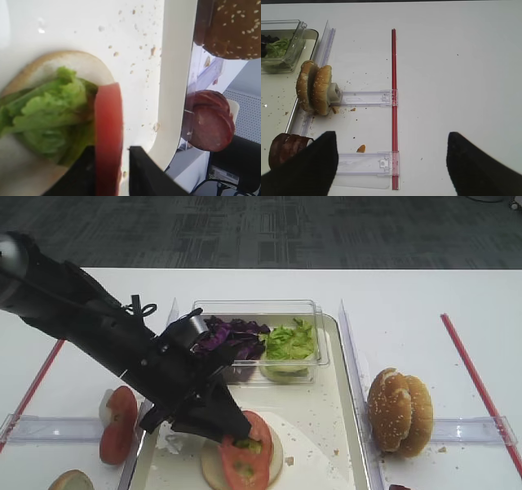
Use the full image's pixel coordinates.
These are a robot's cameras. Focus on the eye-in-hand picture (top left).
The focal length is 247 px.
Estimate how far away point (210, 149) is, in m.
0.271
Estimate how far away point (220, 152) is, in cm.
44.5
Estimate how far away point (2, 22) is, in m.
0.102
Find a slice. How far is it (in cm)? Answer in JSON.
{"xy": [107, 153], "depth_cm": 10.2}
